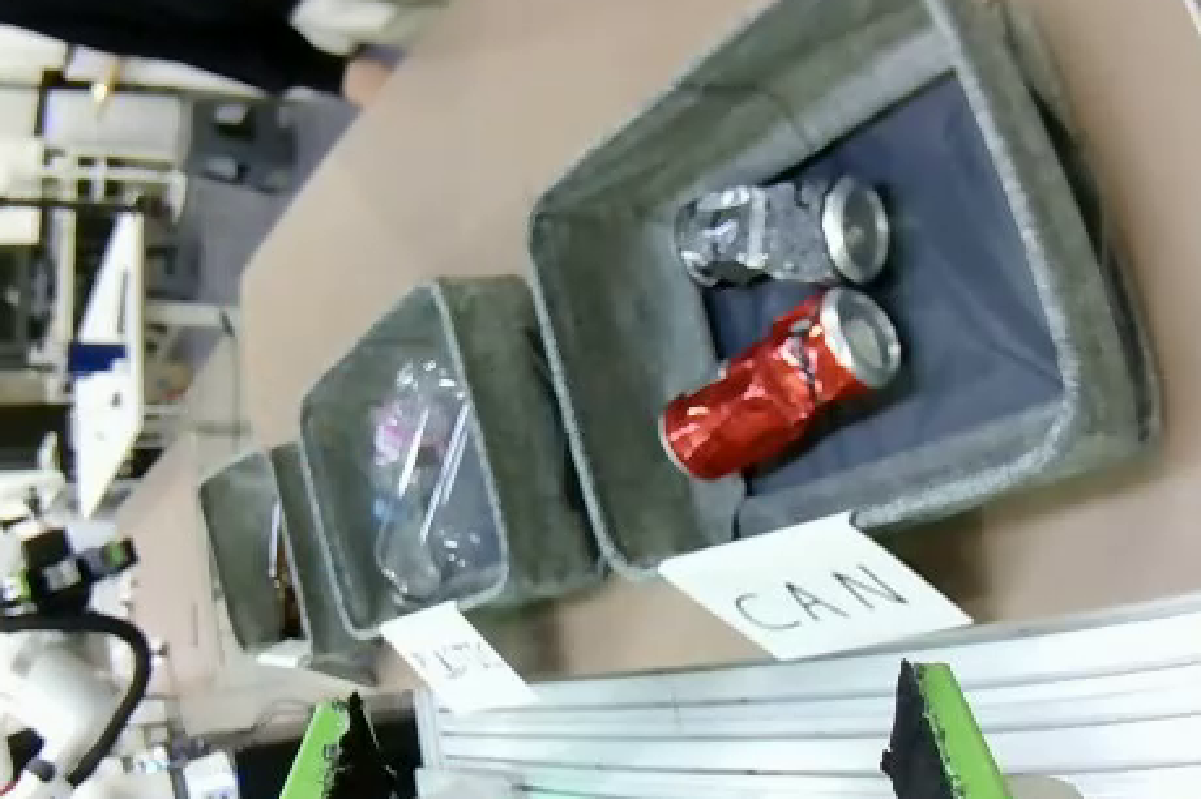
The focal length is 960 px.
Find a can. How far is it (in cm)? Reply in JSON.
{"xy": [828, 351], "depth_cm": 42.1}
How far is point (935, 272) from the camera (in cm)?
42.9
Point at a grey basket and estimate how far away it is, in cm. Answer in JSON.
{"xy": [875, 30], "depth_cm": 39.2}
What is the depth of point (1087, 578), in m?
0.38
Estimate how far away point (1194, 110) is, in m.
0.32
